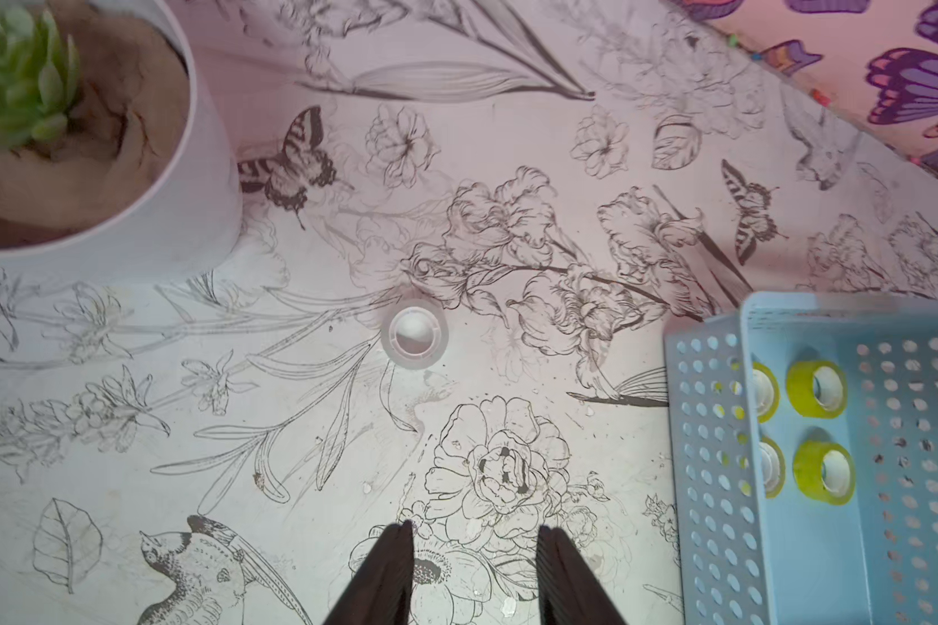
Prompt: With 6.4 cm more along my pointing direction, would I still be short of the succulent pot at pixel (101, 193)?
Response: yes

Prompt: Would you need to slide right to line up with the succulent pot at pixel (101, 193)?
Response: no

